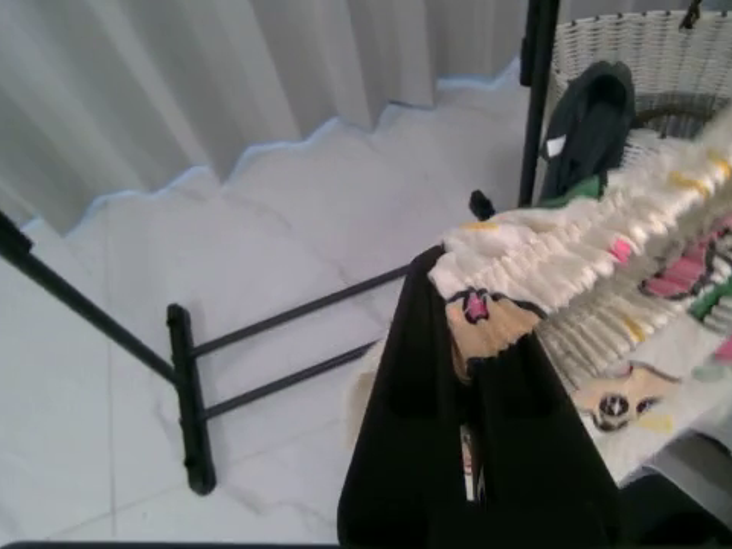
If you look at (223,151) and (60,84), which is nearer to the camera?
(60,84)

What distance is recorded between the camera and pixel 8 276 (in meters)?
1.262

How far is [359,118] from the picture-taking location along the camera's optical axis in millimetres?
1353

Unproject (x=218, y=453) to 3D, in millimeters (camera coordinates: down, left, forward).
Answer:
(323, 262, 911)

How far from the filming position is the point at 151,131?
1261mm

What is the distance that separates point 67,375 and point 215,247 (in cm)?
40.3

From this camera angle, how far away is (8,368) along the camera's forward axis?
43.41 inches

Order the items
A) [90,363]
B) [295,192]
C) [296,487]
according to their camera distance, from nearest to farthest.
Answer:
[296,487], [90,363], [295,192]

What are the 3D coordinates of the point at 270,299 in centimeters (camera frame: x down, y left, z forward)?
(5.6, 20.4, 110.0)

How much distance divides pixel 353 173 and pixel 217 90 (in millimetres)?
380

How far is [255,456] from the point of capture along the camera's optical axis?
35.21 inches

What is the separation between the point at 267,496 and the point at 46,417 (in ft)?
1.636

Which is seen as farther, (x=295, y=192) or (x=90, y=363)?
(x=295, y=192)

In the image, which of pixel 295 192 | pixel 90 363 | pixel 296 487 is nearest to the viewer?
pixel 296 487

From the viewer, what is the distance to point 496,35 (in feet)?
4.312

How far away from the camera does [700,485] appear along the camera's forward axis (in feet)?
1.720

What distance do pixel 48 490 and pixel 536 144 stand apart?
3.414ft

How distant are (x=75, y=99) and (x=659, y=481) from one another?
129.7cm

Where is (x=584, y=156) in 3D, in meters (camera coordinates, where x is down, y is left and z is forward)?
(-0.151, -0.279, 0.609)

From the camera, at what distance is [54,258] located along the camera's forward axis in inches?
50.29

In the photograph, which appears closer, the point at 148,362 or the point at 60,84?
the point at 148,362

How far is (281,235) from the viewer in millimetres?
1207

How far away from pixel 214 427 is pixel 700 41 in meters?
1.046
